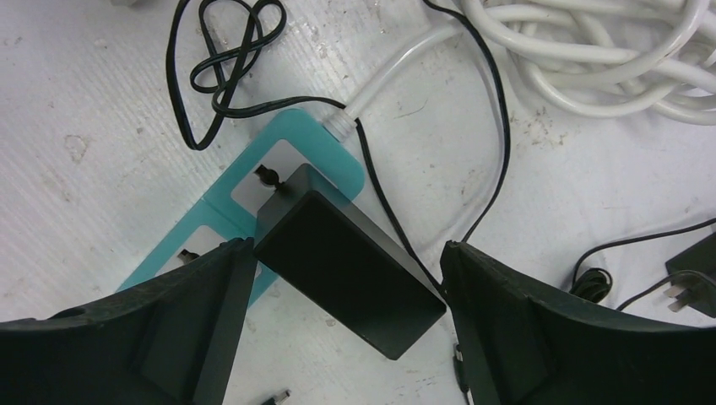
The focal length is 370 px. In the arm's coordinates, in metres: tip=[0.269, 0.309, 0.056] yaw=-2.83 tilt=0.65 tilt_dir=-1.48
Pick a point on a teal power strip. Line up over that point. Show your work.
Teal power strip: pixel (294, 143)
Going straight down, the gripper lands at: (347, 246)
Offset right in the picture ≈ -0.019 m
Offset up in the picture ≈ 0.041 m
Picture right, in the arm's axes = (cos(yaw), sin(yaw)) = (cos(-2.83), sin(-2.83)) = (-0.952, -0.307)
Picture up, in the arm's axes = (-sin(yaw), cos(yaw)) = (0.307, -0.952)
Move = offset right × picture right + offset up × picture up = -0.019 × (-0.952, -0.307) + 0.041 × (0.307, -0.952) = (0.031, -0.033) m
Goal = tip + move = (0.269, 0.309) + (0.031, -0.033) = (0.300, 0.276) m
Length of the move = √(0.031² + (-0.033)²) = 0.045 m
Lined up before the move (within 0.02 m)? 0.045 ≥ 0.02, so no
